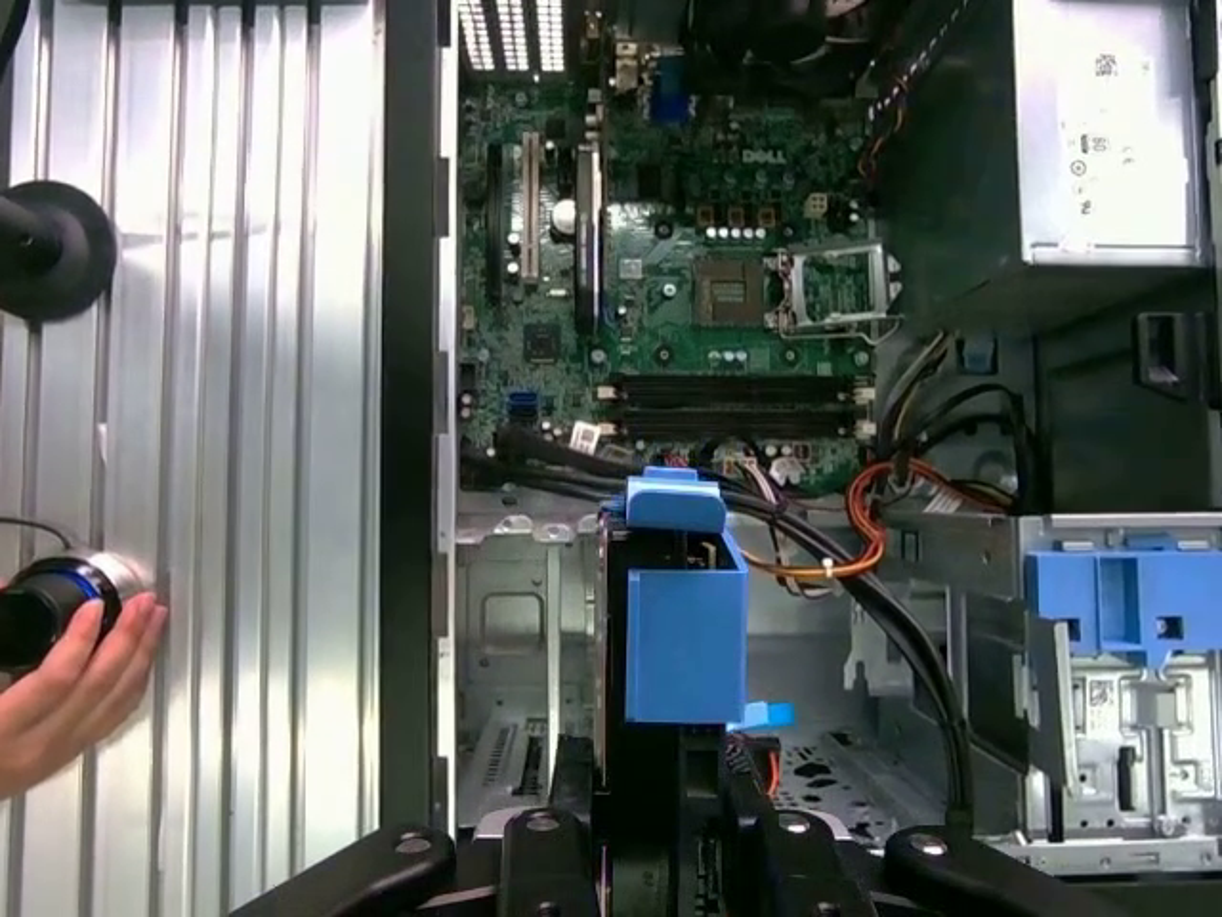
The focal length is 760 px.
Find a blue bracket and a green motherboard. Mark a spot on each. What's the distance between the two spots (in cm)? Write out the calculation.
Blue bracket: pixel (1142, 606), depth ≈ 29.2 cm
Green motherboard: pixel (707, 352), depth ≈ 44.3 cm
Gap in the image plane ≈ 19.5 cm
Depth gap = 44.3 − 29.2 = 15.1 cm
Straight-line distance = √(gap in the image plane² + depth gap²) = √(19.5² + 15.1²) = 24.7 cm
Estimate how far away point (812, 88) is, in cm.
39.8
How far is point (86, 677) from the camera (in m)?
0.395
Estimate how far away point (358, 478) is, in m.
0.446
